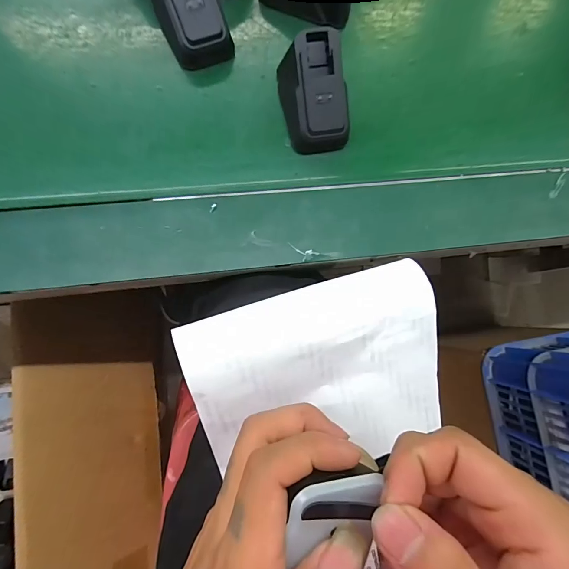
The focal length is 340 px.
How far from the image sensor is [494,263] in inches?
40.06

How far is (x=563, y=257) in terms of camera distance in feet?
2.961

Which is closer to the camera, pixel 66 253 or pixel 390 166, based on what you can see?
pixel 66 253

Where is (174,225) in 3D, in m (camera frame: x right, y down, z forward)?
(-0.073, -0.039, 0.226)

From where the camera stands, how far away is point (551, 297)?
42.25 inches

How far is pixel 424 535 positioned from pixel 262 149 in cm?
23.6

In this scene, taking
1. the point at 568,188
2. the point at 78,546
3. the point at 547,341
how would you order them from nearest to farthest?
the point at 568,188 < the point at 78,546 < the point at 547,341

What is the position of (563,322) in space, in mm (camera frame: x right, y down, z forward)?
(897, 123, 1101)

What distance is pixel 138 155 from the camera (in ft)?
0.760

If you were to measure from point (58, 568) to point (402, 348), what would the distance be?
566 millimetres

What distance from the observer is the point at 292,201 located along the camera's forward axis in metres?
0.238

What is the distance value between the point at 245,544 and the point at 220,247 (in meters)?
0.162

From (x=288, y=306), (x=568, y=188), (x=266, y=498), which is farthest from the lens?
(x=568, y=188)

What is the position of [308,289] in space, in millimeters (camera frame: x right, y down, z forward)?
(16, 4, 226)

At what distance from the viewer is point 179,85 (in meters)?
0.245

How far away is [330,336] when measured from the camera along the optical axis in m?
0.215

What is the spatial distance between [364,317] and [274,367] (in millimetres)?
66

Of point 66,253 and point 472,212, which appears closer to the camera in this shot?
point 66,253

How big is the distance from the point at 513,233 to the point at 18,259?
1.116 ft

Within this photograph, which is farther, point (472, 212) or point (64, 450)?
point (64, 450)

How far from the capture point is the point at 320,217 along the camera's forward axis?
0.783ft

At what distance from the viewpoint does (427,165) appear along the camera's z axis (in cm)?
25.9

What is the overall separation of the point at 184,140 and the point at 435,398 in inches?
10.29
